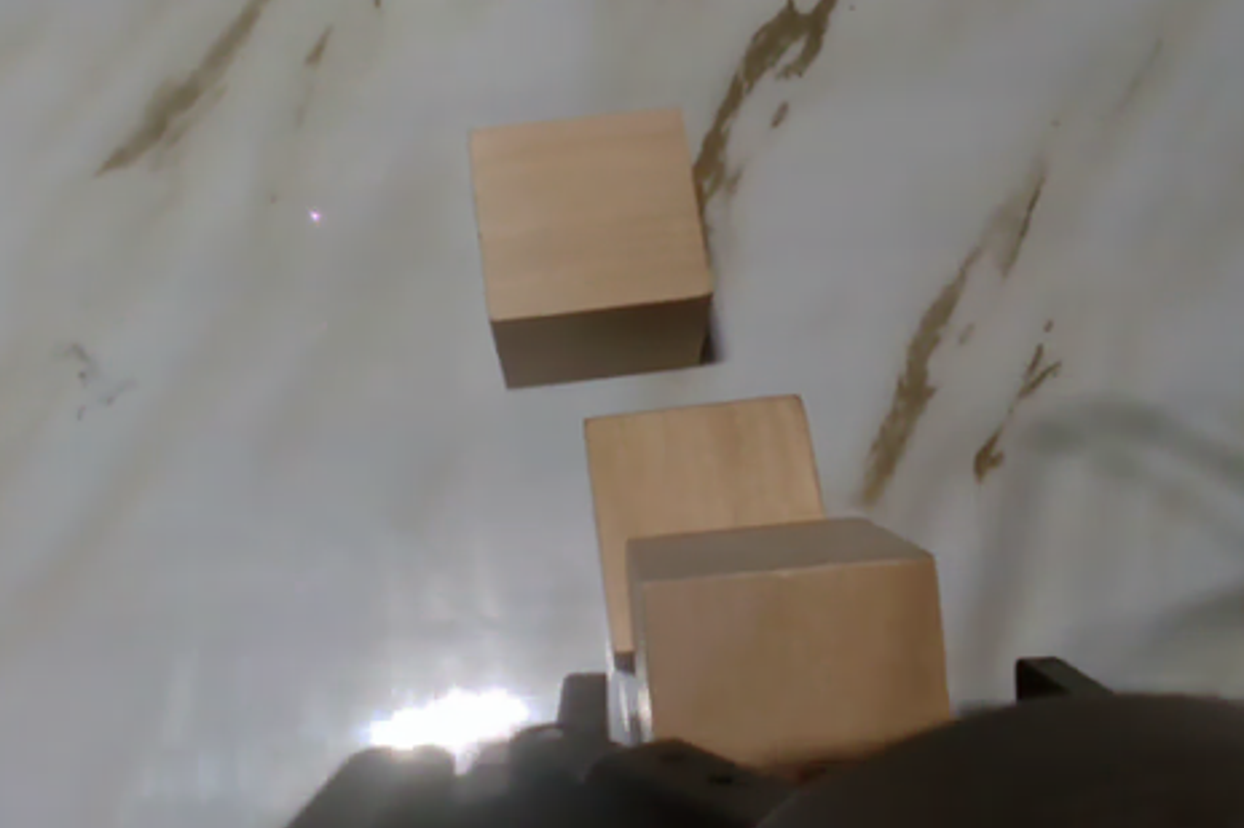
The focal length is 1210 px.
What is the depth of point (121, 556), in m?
0.299
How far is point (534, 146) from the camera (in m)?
0.278
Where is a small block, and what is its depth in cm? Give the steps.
Position in the image: (789, 612)
Edge pixels: (639, 663), (941, 632)
Size in the image = sqrt((941 - 639)^2 + (663 - 632)^2) = 304 px
Physical size: about 4.9 cm
Distance = focal length * physical size / size in the image = 1210 * 4.9 / 304 = 19.5 cm
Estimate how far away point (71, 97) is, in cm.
33.4
